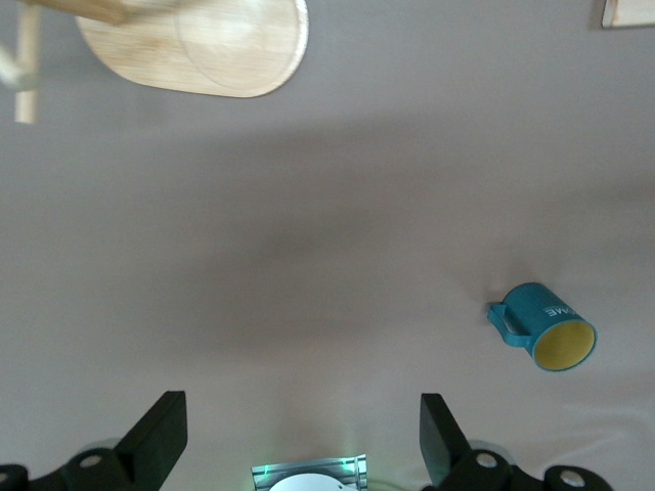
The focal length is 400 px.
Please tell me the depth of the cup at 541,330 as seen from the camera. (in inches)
19 inches

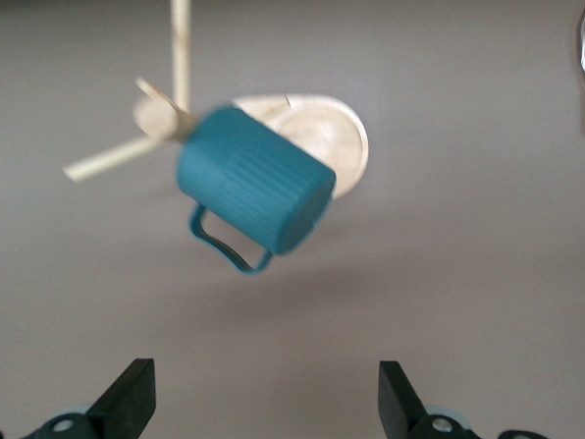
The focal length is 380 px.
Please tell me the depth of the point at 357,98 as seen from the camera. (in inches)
20 inches

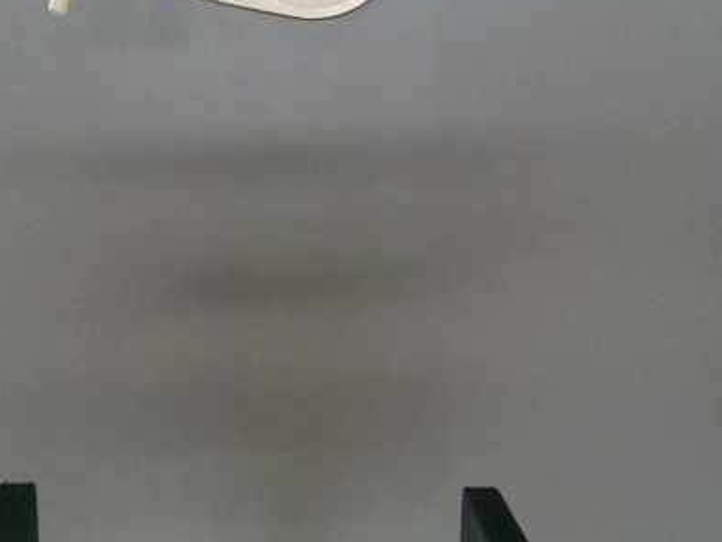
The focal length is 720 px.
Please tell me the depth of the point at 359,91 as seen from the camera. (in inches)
21 inches

